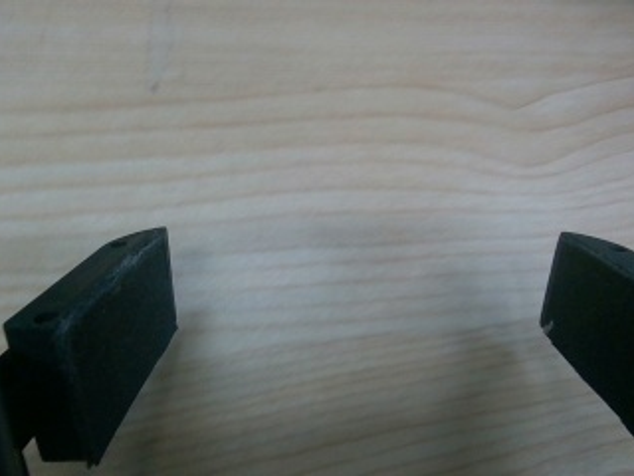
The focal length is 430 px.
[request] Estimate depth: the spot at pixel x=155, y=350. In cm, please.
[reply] Roughly 8.8 cm.
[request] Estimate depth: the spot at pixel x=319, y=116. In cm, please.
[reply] Roughly 14.1 cm.
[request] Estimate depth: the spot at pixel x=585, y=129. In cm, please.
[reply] Roughly 14.3 cm.
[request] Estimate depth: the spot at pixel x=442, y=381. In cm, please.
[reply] Roughly 10.1 cm.
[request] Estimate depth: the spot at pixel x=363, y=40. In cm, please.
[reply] Roughly 16.0 cm.
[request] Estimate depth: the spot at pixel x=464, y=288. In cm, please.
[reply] Roughly 11.3 cm.
